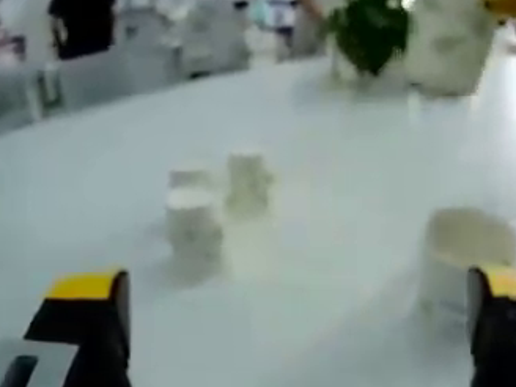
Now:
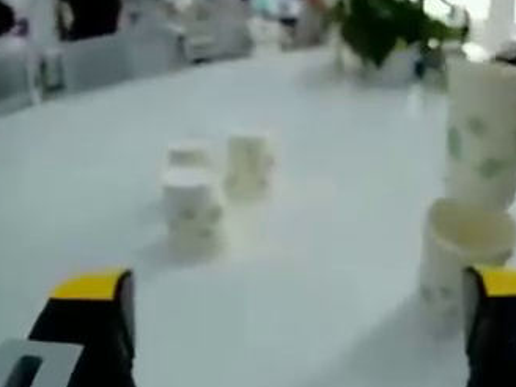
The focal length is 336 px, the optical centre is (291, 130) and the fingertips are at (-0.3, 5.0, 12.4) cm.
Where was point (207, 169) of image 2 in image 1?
[208, 189]
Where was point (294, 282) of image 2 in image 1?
[296, 297]
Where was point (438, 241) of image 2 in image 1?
[437, 255]
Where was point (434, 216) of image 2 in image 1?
[434, 225]
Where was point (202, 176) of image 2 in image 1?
[203, 197]
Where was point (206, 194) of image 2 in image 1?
[208, 214]
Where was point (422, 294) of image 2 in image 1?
[421, 306]
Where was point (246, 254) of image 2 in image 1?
[247, 269]
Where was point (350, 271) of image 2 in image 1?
[350, 284]
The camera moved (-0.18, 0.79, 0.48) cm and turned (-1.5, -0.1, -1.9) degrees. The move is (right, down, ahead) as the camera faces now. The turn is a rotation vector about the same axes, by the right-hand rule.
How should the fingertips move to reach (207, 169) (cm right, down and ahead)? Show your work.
Same point in image 1: (208, 189)
Lens distortion: small
With the camera's turn undone = (208, 189) rotated by (1.5, 0.1, 1.9) degrees = (207, 177)
Parallax in y = 177 - 169 = 8 px, too small to triangulate
Depth by eye ≈ 32.4 cm
Right of the camera = (x - centre x) × depth / focal length = (207 - 291) × 32.4 / 336 = -8.1 cm
Down from the camera = (y - centre y) × depth / focal length = (169 - 130) × 32.4 / 336 = 3.8 cm
Offset = (right, down, depth) - fingertips = (-8.1, 3.8, 32.4) - (-0.3, 5.0, 12.4) = (-7.8, -1.2, 20.0) cm
Is that point where the fingertips would close? no
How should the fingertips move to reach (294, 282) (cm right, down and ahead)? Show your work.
Same point in image 1: (296, 297)
Lens distortion: too large to triangulate
Depth by eye ≈ 28.6 cm
Right of the camera ≈ 0.4 cm
Down from the camera ≈ 13.9 cm
Offset = (right, down, depth) - fingertips = (0.4, 13.9, 28.6) - (-0.3, 5.0, 12.4) = (0.7, 8.9, 16.2) cm
Is that point where the fingertips would close? no
